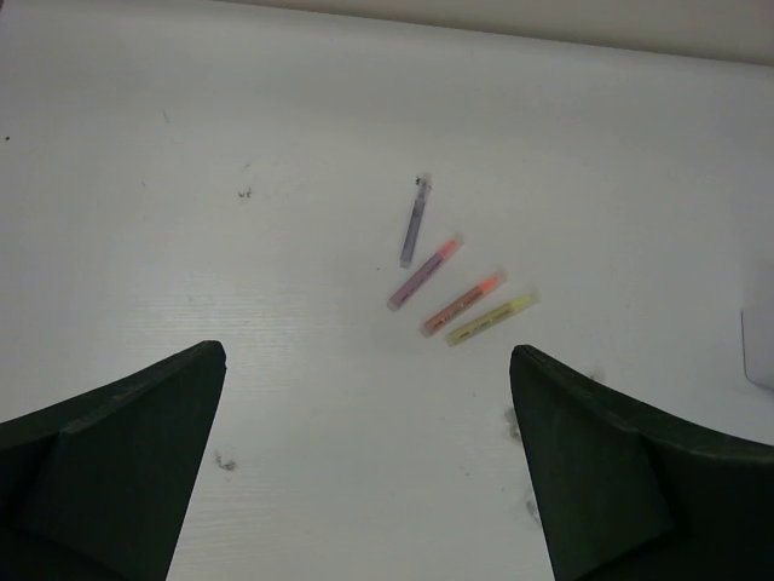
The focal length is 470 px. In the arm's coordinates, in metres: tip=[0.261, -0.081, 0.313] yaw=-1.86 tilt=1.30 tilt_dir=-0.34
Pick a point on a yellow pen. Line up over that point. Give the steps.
Yellow pen: pixel (490, 317)
Where the gripper would land: (316, 450)
Error right in the image ≈ 0.169 m
Error up in the image ≈ 0.134 m
Image right, in the arm's axes = (cos(yaw), sin(yaw)) = (cos(-1.86), sin(-1.86)) = (-0.285, -0.958)
Image up, in the arm's axes = (-sin(yaw), cos(yaw)) = (0.958, -0.285)
Move = error right * image right + error up * image up = 0.169 * (-0.285, -0.958) + 0.134 * (0.958, -0.285) = (0.080, -0.200) m
Goal = tip + move = (0.261, -0.081) + (0.080, -0.200) = (0.341, -0.281) m
Length of the move = sqrt(0.080^2 + (-0.200)^2) = 0.215 m
Lined up before the move (within 0.02 m)? 0.215 >= 0.02, so no
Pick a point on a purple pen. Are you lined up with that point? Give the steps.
Purple pen: pixel (414, 220)
Where the gripper would land: (316, 450)
Error right in the image ≈ 0.092 m
Error up in the image ≈ 0.243 m
Image right, in the arm's axes = (cos(yaw), sin(yaw)) = (cos(-1.86), sin(-1.86)) = (-0.285, -0.958)
Image up, in the arm's axes = (-sin(yaw), cos(yaw)) = (0.958, -0.285)
Move = error right * image right + error up * image up = 0.092 * (-0.285, -0.958) + 0.243 * (0.958, -0.285) = (0.207, -0.157) m
Goal = tip + move = (0.261, -0.081) + (0.207, -0.157) = (0.468, -0.238) m
Length of the move = sqrt(0.207^2 + (-0.157)^2) = 0.260 m
Lined up (within 0.02 m)? 0.260 >= 0.02, so no
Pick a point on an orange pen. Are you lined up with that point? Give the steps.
Orange pen: pixel (462, 304)
Where the gripper would land: (316, 450)
Error right in the image ≈ 0.140 m
Error up in the image ≈ 0.146 m
Image right, in the arm's axes = (cos(yaw), sin(yaw)) = (cos(-1.86), sin(-1.86)) = (-0.285, -0.958)
Image up, in the arm's axes = (-sin(yaw), cos(yaw)) = (0.958, -0.285)
Move = error right * image right + error up * image up = 0.140 * (-0.285, -0.958) + 0.146 * (0.958, -0.285) = (0.100, -0.176) m
Goal = tip + move = (0.261, -0.081) + (0.100, -0.176) = (0.361, -0.257) m
Length of the move = sqrt(0.100^2 + (-0.176)^2) = 0.202 m
Lined up (within 0.02 m)? 0.202 >= 0.02, so no
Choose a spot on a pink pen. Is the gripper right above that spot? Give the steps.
Pink pen: pixel (423, 274)
Where the gripper would land: (316, 450)
Error right in the image ≈ 0.102 m
Error up in the image ≈ 0.181 m
Image right, in the arm's axes = (cos(yaw), sin(yaw)) = (cos(-1.86), sin(-1.86)) = (-0.285, -0.958)
Image up, in the arm's axes = (-sin(yaw), cos(yaw)) = (0.958, -0.285)
Move = error right * image right + error up * image up = 0.102 * (-0.285, -0.958) + 0.181 * (0.958, -0.285) = (0.144, -0.149) m
Goal = tip + move = (0.261, -0.081) + (0.144, -0.149) = (0.405, -0.230) m
Length of the move = sqrt(0.144^2 + (-0.149)^2) = 0.207 m
Lined up (within 0.02 m)? 0.207 >= 0.02, so no
